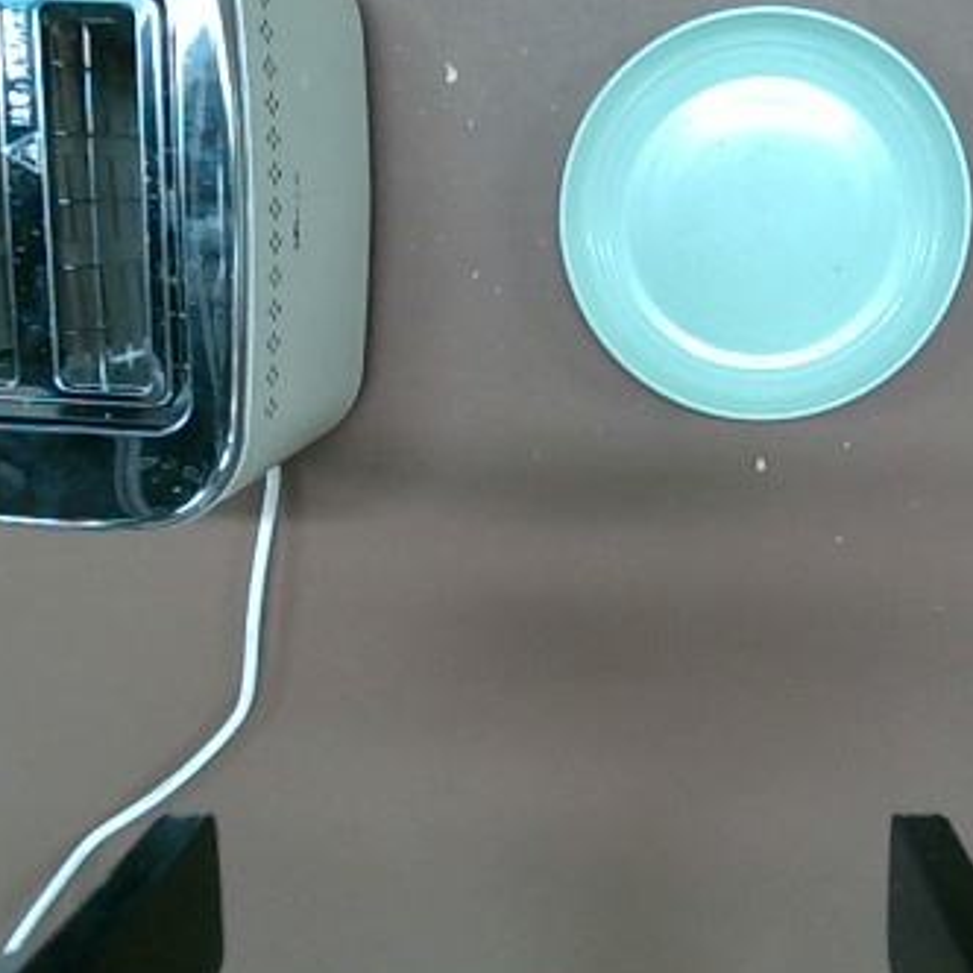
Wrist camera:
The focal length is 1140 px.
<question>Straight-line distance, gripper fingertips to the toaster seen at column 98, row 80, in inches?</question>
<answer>Estimated at 15 inches.</answer>
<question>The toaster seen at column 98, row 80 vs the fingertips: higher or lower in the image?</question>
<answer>In the image, the toaster seen at column 98, row 80 appears higher than the fingertips.</answer>
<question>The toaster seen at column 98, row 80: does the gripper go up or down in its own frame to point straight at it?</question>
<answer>The gripper should go up.</answer>
